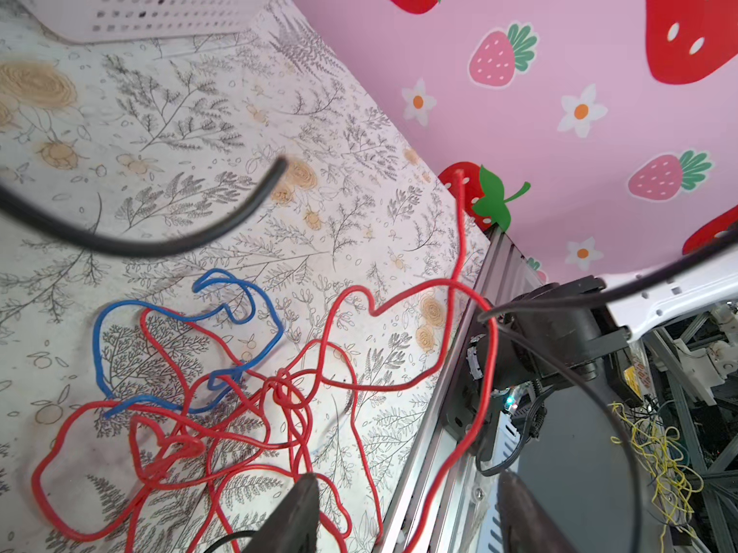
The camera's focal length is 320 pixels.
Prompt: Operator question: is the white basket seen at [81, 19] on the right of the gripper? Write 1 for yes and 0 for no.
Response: 0

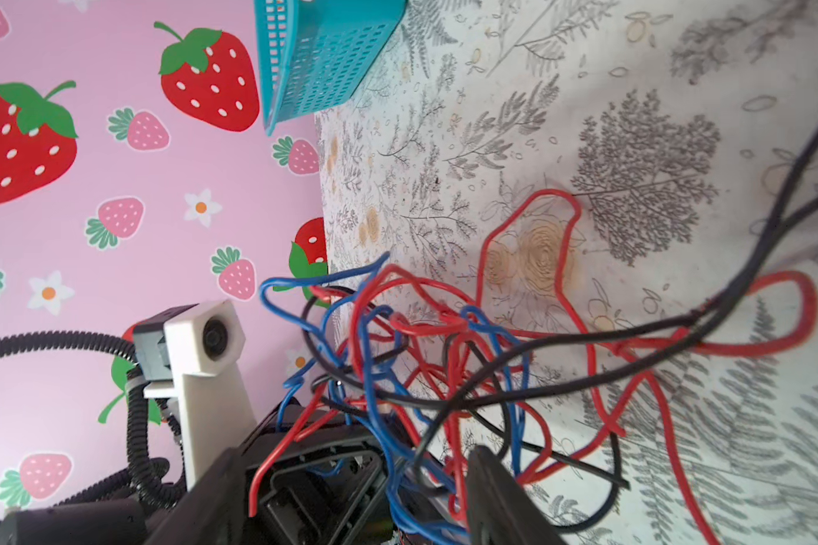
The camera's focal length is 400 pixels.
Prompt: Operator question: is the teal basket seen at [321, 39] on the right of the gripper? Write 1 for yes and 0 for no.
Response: 0

